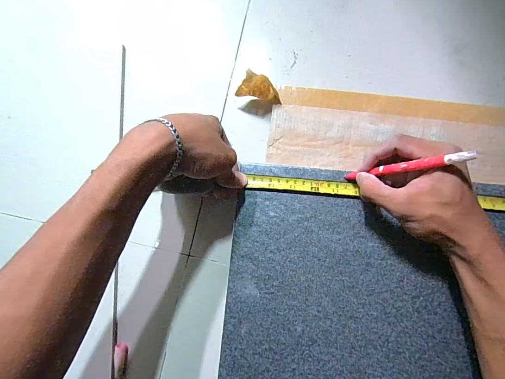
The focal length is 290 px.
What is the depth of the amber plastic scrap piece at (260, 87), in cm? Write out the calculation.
Edges: (235, 92), (281, 102)
Physical span ≈ 5.7 cm
Span in pixels = √((281 - 235)² + (102 - 92)²) = 47 px
Distance from the camera = focal length · physical span / span in pixels = 290 · 5.7 / 47 = 35.2 cm
